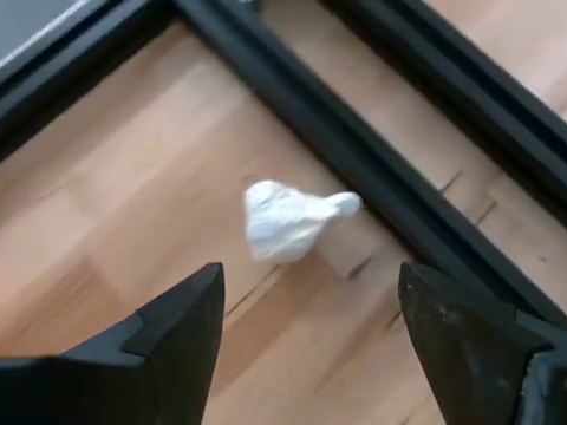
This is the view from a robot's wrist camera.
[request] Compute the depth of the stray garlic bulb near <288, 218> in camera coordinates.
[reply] 14.3 centimeters
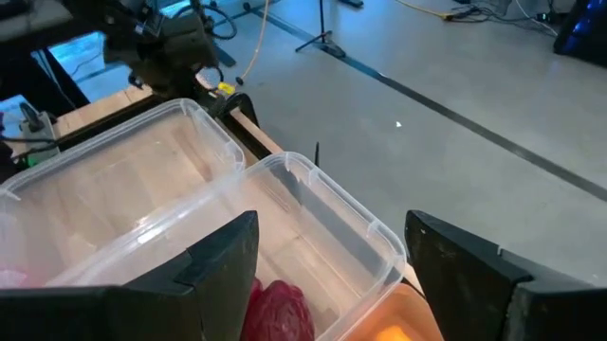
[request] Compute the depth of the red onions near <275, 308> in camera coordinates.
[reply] 31.7 centimeters
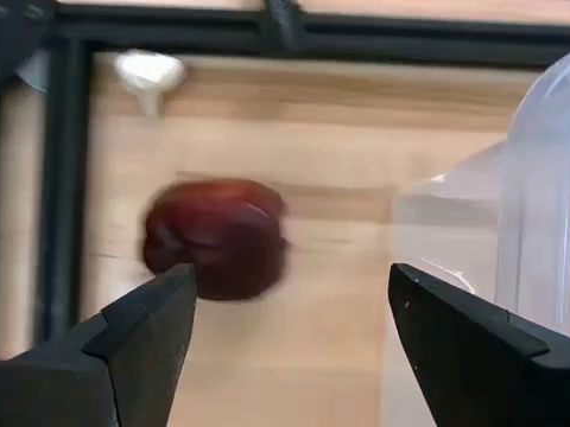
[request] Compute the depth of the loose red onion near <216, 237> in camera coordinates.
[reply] 17.0 centimeters
